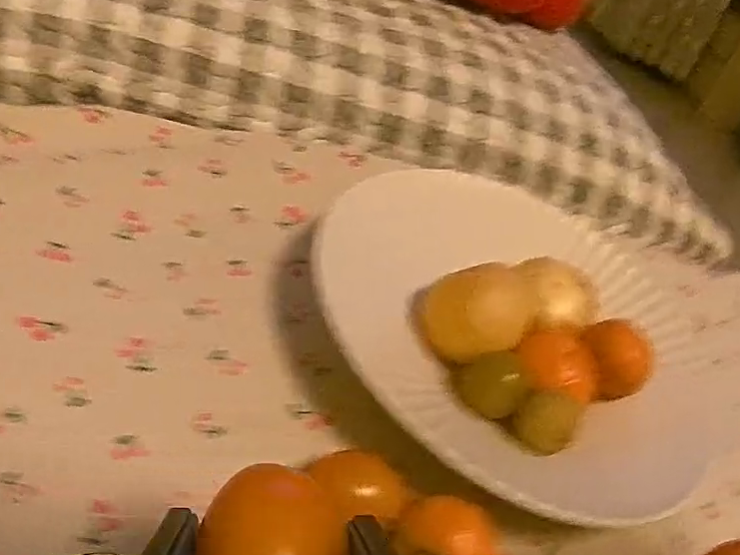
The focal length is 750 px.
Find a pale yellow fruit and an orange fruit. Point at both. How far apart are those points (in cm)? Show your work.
Pale yellow fruit: at (472, 312), depth ≈ 30.3 cm
Orange fruit: at (362, 484), depth ≈ 25.3 cm
Offset in the image plane ≈ 8.2 cm
Depth offset = 30.3 - 25.3 = 5.0 cm
Distance = sqrt(offset in the image plane^2 + depth offset^2) = sqrt(8.2^2 + 5.0^2) = 9.6 cm
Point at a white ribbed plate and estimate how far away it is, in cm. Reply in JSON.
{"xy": [405, 227], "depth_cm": 35.2}
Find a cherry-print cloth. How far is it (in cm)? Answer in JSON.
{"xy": [29, 330], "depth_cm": 28.8}
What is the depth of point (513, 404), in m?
0.293
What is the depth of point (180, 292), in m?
0.325
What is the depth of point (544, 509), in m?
0.244
